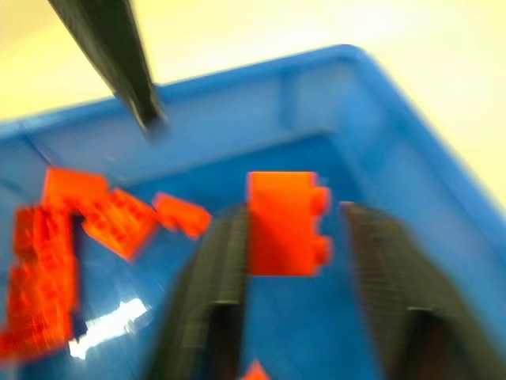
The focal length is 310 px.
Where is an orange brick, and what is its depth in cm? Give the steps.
Location: (285, 224)
Opposite edges: (290, 171), (290, 275)
Span in pixels = 275 - 171 = 104 px
True span: about 3.2 cm
Distance = focal length * true span / span in pixels = 310 * 3.2 / 104 = 9.5 cm
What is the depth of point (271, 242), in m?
0.096
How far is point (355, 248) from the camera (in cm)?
8.6
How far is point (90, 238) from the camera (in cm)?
18.6
